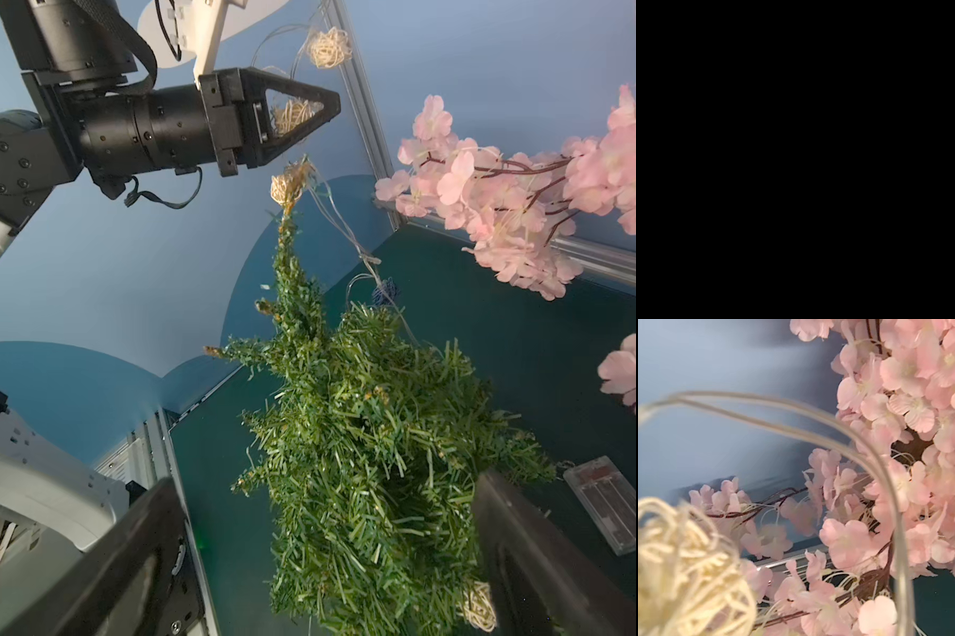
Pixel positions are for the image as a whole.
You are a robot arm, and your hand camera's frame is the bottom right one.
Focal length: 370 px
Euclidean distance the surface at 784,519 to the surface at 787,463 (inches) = 2.9
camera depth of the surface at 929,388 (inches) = 10.4
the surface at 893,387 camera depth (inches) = 10.8
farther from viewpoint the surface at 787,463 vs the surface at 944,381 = surface at 787,463
